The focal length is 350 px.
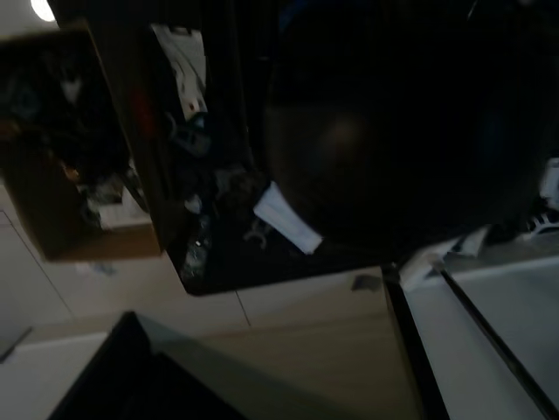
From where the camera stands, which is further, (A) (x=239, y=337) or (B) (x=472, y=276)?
(A) (x=239, y=337)

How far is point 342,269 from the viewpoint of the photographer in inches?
35.00

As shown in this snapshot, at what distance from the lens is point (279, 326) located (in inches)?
38.99

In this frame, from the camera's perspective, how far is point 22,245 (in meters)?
0.910

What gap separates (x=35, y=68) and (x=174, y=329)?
0.737 m

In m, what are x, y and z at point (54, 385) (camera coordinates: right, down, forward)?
(-0.536, 0.401, 0.809)

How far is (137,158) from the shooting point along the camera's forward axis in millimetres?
627

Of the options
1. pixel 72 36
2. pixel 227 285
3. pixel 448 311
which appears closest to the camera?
pixel 72 36

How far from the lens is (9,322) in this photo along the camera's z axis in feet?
3.409

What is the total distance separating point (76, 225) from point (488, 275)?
977 millimetres

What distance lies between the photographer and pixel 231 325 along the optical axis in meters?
0.998

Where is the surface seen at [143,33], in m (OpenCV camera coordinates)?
(-0.259, -0.347, 0.648)

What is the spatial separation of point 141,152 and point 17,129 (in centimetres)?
21.3

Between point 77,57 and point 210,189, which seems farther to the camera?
point 210,189

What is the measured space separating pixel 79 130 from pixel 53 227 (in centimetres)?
24.9

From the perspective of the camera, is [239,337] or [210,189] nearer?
[210,189]

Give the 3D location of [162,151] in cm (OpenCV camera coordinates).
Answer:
(-24.7, -13.5, 72.2)

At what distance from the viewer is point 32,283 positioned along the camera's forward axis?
97.0cm

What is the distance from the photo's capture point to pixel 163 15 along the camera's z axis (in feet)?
2.113

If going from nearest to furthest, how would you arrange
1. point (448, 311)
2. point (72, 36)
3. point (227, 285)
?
point (72, 36) → point (448, 311) → point (227, 285)

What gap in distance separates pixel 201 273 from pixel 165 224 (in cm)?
22.8

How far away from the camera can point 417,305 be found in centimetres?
77.0

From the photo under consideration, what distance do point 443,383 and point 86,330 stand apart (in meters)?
0.916
